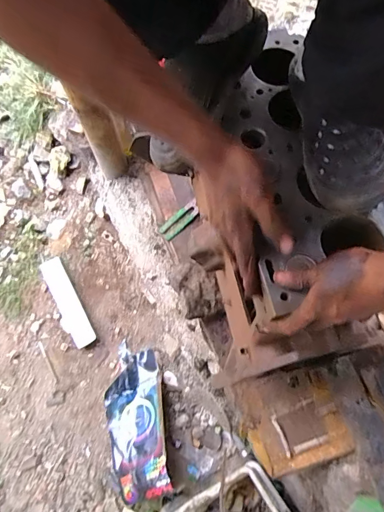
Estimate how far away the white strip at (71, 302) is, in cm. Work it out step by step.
Edges: (47, 260), (86, 347)
True span ≈ 37.5 cm
Span in pixels = √((86 − 47)² + (347 − 260)²) = 95 px
Focal length ≈ 370 px
Distance from the camera = focal length × true span ÷ span in pixels = 370 × 37.5 ÷ 95 = 146.1 cm
